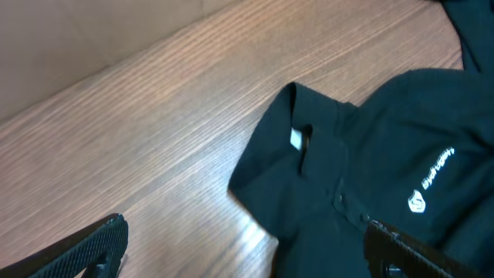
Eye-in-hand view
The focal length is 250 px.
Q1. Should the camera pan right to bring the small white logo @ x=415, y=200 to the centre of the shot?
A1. yes

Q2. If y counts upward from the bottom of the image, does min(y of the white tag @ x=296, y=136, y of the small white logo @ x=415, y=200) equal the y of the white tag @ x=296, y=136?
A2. no

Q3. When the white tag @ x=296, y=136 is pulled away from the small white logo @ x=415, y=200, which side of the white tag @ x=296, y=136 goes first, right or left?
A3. left

